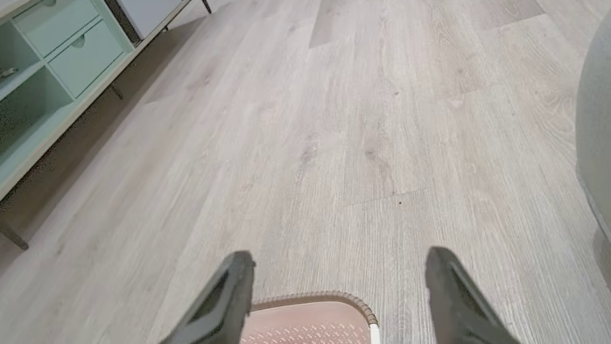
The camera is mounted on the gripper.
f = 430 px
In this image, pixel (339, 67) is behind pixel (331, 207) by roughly 54 cm.
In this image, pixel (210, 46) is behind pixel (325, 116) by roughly 103 cm.
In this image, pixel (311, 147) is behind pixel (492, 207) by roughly 39 cm.
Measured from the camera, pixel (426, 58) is 124 cm away.
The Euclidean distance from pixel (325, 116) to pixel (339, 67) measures 30 cm.
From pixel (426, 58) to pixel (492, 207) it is 65 cm.
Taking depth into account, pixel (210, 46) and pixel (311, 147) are 134 cm apart.
